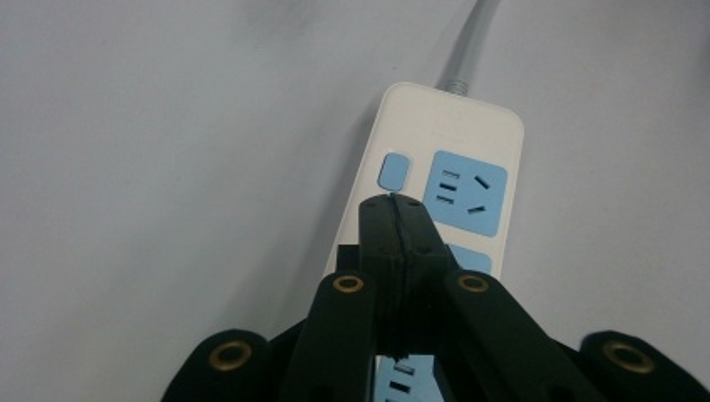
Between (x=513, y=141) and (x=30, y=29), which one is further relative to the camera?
(x=30, y=29)

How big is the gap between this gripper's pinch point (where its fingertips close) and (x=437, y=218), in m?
0.053

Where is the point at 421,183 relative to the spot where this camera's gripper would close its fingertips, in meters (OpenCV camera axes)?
(0.020, -0.016, 0.052)

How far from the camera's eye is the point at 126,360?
0.166 m

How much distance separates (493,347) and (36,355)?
8.21 inches

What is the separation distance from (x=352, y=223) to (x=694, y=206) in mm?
186

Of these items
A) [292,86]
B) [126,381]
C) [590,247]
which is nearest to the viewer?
[126,381]

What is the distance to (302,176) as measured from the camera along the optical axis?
0.642ft

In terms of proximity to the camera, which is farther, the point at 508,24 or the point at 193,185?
the point at 508,24

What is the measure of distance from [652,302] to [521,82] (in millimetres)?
135

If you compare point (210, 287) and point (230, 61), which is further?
point (230, 61)

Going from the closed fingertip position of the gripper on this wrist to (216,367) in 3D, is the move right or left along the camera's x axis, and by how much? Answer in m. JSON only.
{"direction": "left", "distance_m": 0.029}

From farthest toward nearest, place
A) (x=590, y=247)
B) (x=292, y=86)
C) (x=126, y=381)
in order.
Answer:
(x=292, y=86)
(x=590, y=247)
(x=126, y=381)

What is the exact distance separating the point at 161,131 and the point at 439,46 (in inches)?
6.81

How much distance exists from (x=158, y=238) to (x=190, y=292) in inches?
1.30

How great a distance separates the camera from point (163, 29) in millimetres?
227

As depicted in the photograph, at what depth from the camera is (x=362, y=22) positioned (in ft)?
0.758

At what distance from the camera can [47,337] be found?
169mm

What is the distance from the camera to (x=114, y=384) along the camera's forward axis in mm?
163

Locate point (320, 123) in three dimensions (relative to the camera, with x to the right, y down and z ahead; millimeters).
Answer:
(-20, -44, 207)

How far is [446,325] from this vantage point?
0.219ft

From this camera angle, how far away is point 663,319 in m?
0.174

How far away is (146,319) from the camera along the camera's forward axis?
17.1 cm

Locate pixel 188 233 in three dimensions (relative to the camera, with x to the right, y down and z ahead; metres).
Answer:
(-0.085, 0.016, 0.185)

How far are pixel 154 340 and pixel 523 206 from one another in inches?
7.64

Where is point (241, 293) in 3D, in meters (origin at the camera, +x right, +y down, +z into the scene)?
(-0.055, 0.045, 0.176)

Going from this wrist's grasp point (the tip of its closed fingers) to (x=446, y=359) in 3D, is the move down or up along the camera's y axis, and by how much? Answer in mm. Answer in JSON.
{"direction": "down", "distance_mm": 23}
